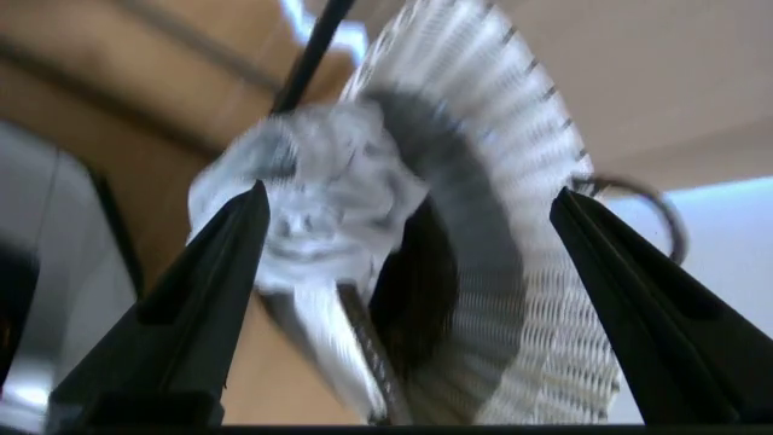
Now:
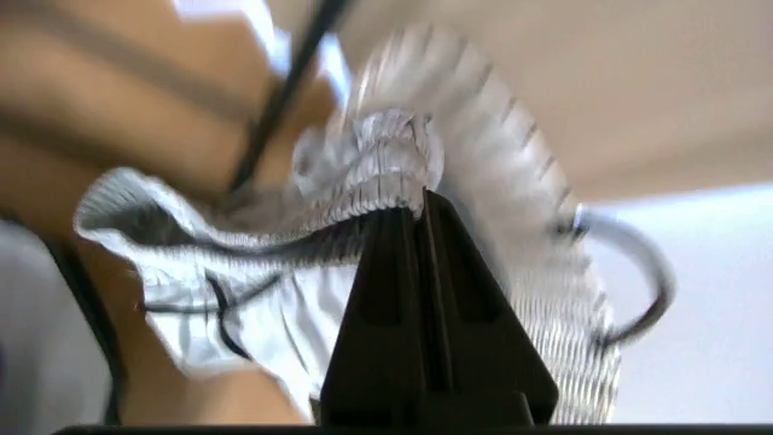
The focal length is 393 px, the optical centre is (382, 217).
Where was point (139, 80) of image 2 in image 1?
[169, 42]
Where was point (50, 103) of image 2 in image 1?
[84, 59]
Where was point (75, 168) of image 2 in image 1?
[104, 123]
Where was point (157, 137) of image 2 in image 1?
[183, 98]
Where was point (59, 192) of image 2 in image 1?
[88, 145]
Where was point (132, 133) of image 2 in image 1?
[159, 93]
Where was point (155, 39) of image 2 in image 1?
[186, 4]
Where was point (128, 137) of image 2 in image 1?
[156, 96]
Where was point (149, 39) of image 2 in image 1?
[180, 3]
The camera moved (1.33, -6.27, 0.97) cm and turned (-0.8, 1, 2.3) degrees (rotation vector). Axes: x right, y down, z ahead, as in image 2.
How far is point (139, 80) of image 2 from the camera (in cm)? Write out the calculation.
Same point in image 1: (169, 42)
Lens distortion: small
Without the rotation = (169, 42) rotated by (0.8, -1, -2.3) degrees = (152, 43)
Shift in y = 43 − 80 = -37 px
Pixels from centre = 43 − 217 = -174 px
Depth = (focal length × move down − pixels from centre × move ahead) ÷ shift = (393 × (-6.27) − (-174) × 0.97) ÷ (-37) = (-2464.11 − (-168.78)) ÷ (-37) = -2295.33 ÷ (-37) = 62.0 cm
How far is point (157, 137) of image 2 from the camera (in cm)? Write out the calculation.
Same point in image 1: (183, 98)
Lens distortion: small
Without the rotation = (183, 98) rotated by (0.8, -1, -2.3) degrees = (169, 99)
Shift in y = 99 − 137 = -38 px
Pixels from centre = 99 − 217 = -118 px
Depth = (focal length × move down − pixels from centre × move ahead) ÷ shift = (393 × (-6.27) − (-118) × 0.97) ÷ (-38) = (-2464.11 − (-114.46)) ÷ (-38) = -2349.65 ÷ (-38) = 61.8 cm
